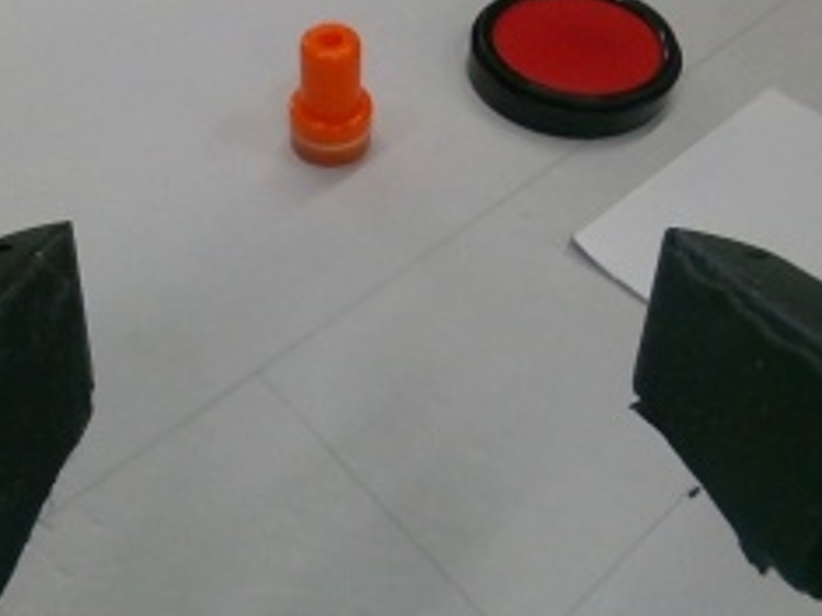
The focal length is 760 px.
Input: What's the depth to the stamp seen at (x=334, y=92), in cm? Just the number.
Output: 21.7
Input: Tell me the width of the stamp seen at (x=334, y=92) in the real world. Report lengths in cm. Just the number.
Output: 2.3
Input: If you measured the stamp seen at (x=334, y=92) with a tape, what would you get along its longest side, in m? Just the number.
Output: 0.040
